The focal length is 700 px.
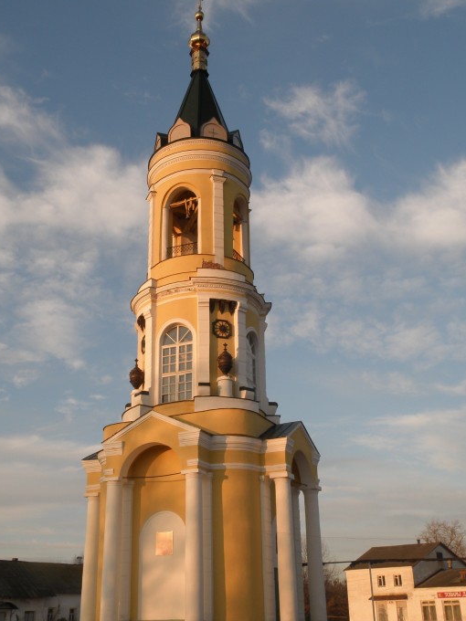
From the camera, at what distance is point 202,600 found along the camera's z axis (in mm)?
19449

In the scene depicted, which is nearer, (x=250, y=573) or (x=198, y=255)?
(x=250, y=573)

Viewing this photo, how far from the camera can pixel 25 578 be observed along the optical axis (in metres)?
40.9

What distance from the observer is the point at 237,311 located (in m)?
24.8

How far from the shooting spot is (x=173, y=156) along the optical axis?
26.9 metres

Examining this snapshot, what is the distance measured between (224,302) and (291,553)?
8729mm

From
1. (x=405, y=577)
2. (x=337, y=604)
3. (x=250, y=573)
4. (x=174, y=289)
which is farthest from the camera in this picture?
(x=337, y=604)

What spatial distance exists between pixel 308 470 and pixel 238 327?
5.56 meters

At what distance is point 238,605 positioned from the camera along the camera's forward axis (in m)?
20.0

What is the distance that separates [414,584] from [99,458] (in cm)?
3005

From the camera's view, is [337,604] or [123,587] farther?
[337,604]

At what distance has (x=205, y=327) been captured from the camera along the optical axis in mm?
24112

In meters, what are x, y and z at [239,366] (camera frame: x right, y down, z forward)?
(0.23, 1.92, 24.12)

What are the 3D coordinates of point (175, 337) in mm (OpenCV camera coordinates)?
(-1994, 940, 24550)

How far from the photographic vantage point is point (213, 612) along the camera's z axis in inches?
787

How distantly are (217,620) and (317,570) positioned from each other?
490 centimetres

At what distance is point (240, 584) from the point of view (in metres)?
20.2

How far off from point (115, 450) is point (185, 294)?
597 centimetres

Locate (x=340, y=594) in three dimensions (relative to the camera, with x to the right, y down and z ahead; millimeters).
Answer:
(11174, 29632, 73312)

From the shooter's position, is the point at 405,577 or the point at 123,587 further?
the point at 405,577

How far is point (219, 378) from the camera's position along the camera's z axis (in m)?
23.5

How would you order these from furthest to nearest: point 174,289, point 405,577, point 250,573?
point 405,577, point 174,289, point 250,573

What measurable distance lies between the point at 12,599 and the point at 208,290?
2396 cm
